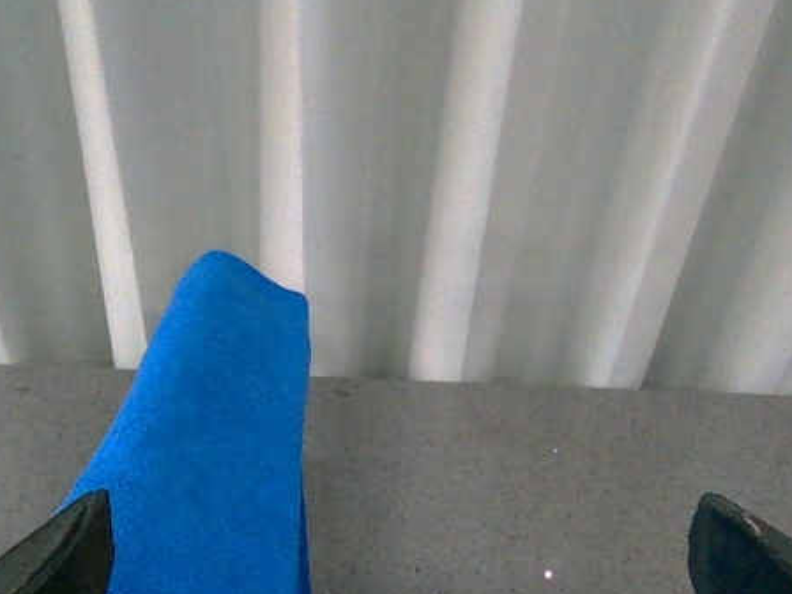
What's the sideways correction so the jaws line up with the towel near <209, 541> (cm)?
left: 5.9 cm
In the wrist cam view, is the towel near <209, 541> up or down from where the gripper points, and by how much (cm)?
down: 14.2 cm
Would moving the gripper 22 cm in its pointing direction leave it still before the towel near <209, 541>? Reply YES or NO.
NO
